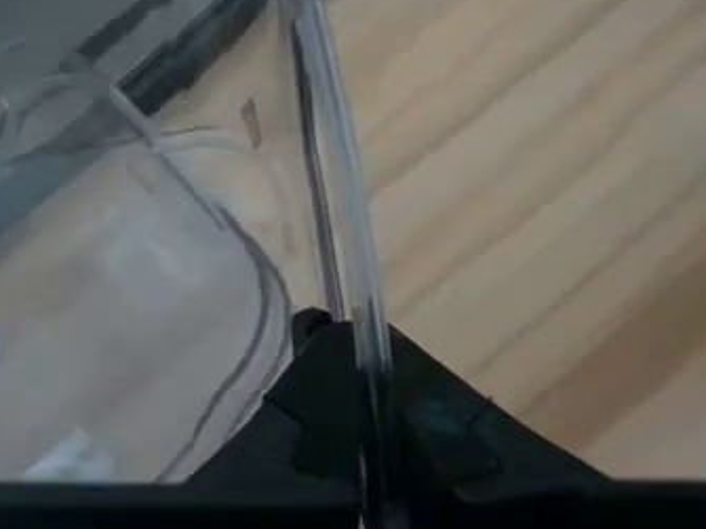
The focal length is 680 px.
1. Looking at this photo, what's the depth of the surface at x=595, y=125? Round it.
From the lens, the surface at x=595, y=125 is about 32 centimetres away.
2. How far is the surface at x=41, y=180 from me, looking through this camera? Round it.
The z-distance from the camera to the surface at x=41, y=180 is 36 centimetres.
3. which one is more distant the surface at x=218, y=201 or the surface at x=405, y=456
Ranking the surface at x=218, y=201 and the surface at x=405, y=456 by depth, the farther comes out as the surface at x=218, y=201.
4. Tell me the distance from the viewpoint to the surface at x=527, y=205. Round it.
Measured from the camera, the surface at x=527, y=205 is 31 centimetres away.
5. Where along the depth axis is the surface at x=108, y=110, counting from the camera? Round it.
The surface at x=108, y=110 appears at a camera distance of 37 centimetres.
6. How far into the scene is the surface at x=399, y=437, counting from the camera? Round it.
Seen from the camera, the surface at x=399, y=437 lies at a depth of 8 centimetres.
